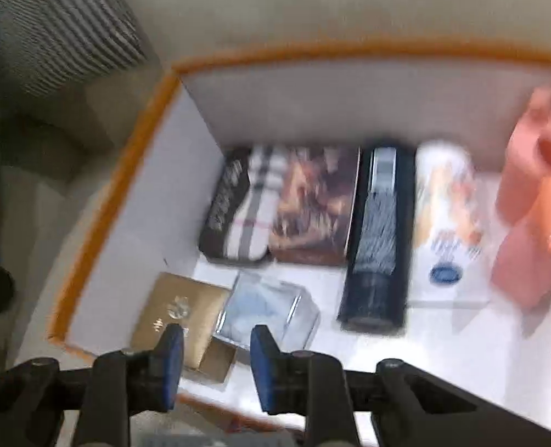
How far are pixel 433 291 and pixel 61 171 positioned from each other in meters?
0.48

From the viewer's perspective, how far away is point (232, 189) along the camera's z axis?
1.116 feet

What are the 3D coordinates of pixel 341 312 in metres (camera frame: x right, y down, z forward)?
(0.043, 0.057, 0.268)

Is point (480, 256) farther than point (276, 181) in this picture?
No

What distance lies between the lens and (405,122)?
0.29 m

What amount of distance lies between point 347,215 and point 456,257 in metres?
0.08

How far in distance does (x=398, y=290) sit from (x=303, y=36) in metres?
0.20

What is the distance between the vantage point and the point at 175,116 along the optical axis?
0.995 ft

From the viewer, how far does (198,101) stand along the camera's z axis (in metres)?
0.32

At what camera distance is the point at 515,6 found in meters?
0.23

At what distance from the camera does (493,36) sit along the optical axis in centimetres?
25.6

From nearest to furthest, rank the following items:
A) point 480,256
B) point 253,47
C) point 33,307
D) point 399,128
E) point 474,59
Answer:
point 474,59, point 480,256, point 399,128, point 253,47, point 33,307

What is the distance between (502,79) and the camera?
22.2 cm

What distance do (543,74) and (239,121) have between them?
0.762 ft

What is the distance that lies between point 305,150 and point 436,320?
6.46 inches

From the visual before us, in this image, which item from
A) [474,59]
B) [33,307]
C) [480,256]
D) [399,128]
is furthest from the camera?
[33,307]

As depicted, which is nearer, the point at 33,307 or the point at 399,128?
the point at 399,128

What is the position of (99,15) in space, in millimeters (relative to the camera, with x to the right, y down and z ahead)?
(-140, -177, 299)

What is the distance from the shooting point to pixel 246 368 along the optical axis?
28.3 centimetres

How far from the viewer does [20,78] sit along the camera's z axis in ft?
1.10

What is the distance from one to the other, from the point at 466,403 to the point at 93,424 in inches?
2.82

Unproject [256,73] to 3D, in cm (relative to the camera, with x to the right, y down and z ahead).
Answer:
(-1.2, -10.5, 28.5)

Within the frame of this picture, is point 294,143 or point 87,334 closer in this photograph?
point 87,334
